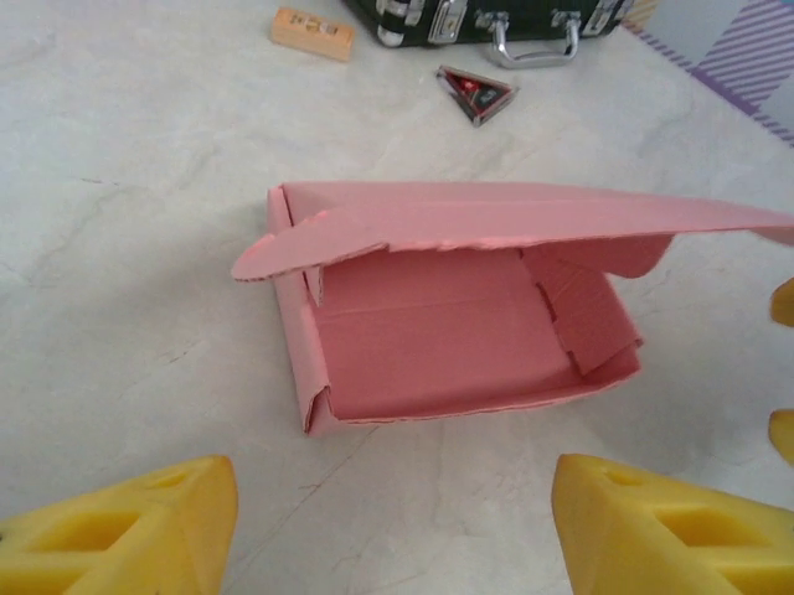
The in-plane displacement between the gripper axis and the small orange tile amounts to 58 millimetres to the left and 93 millimetres up.
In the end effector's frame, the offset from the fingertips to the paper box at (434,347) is 21 millimetres to the right, 54 millimetres down and 136 millimetres forward.
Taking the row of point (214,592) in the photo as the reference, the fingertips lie above it.
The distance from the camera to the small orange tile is 361 millimetres.
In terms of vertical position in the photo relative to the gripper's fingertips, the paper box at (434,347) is further up.
